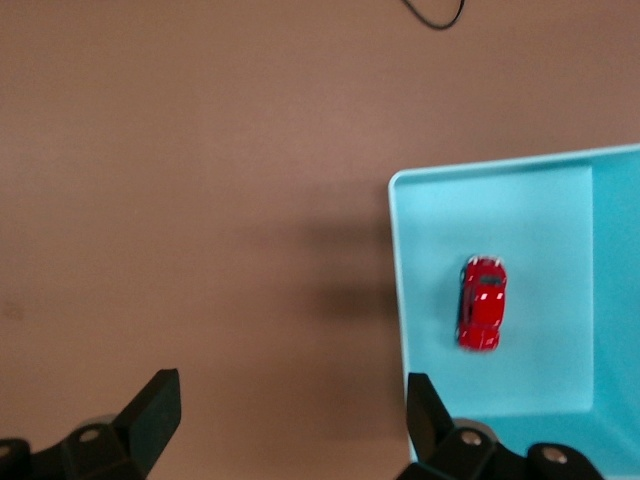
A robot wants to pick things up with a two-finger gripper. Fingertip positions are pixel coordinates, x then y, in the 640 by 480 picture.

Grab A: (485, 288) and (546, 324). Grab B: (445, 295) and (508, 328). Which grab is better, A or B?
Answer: B

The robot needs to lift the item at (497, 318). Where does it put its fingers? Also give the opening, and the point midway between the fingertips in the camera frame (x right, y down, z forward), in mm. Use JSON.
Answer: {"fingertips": [[447, 298], [507, 309]], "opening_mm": 70, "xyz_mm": [180, 73, 449]}

